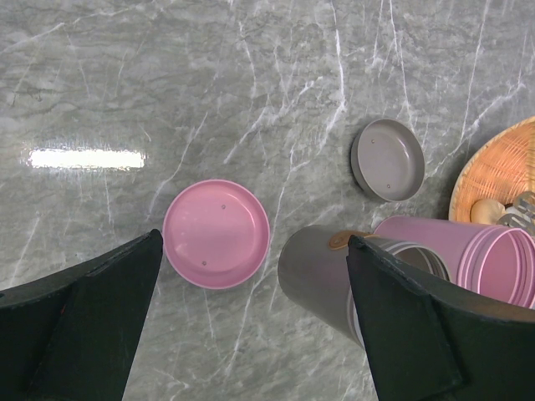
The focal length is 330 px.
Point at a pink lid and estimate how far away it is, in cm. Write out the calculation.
Location: (216, 223)
Edges: (216, 180), (216, 288)
Span in pixels = 288 - 180 = 108 px
Actual span ≈ 11.3 cm
Distance = focal length × actual span / span in pixels = 330 × 11.3 / 108 = 34.5 cm
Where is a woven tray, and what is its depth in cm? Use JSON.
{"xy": [498, 173], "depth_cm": 53.4}
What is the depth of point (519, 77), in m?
0.567
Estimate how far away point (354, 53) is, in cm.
42.6
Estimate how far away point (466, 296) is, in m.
0.080
